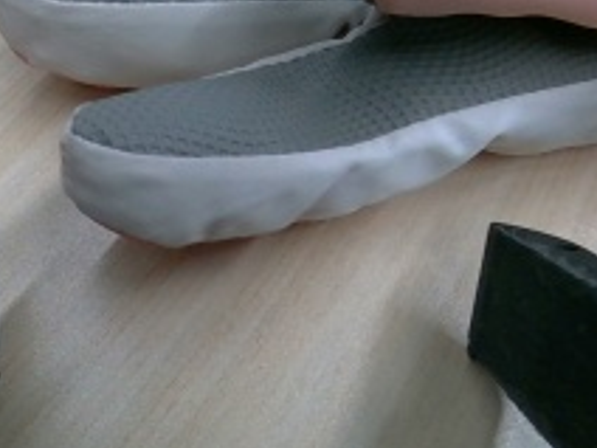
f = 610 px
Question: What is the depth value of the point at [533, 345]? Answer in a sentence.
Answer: It's about 8.5 cm away.

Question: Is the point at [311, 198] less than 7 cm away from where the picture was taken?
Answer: no

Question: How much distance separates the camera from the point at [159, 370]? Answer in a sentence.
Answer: The depth is 9.8 cm.

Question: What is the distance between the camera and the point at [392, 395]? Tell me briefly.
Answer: Roughly 10.4 cm from the viewpoint.

